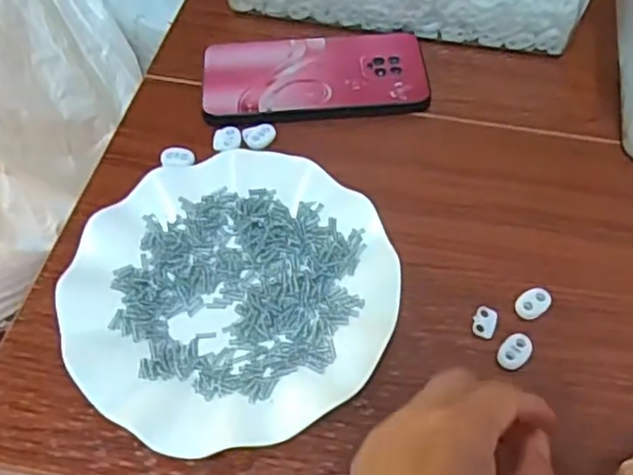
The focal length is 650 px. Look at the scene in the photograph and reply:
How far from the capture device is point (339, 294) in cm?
37.9

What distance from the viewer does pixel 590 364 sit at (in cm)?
36.1

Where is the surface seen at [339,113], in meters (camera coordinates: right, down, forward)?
(0.017, -0.089, 0.472)

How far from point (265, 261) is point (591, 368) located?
7.79 inches

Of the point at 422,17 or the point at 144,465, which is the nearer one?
the point at 144,465

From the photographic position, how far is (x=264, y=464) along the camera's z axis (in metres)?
0.340

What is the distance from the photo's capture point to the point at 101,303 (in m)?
0.377

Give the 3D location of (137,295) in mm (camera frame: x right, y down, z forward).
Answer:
(-104, 34, 385)

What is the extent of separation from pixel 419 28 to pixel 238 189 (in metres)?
0.206

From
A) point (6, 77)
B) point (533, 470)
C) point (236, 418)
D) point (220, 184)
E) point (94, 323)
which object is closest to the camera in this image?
point (533, 470)

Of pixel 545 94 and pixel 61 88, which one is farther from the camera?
pixel 61 88

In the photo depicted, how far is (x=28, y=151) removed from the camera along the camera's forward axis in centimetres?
70.6

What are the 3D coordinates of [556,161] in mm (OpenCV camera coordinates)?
(165, -53, 444)

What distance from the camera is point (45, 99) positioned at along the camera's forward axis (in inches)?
27.53

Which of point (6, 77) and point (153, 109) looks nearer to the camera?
point (153, 109)

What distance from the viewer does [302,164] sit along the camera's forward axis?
41.9 cm

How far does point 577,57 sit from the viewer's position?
0.502m

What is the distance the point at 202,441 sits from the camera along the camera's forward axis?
0.324 m

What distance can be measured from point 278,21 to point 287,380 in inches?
12.50

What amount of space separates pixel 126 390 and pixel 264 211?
0.134 metres

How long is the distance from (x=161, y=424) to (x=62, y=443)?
0.062 meters

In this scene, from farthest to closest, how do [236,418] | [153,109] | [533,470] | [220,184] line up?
[153,109]
[220,184]
[236,418]
[533,470]

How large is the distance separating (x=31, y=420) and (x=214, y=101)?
239mm
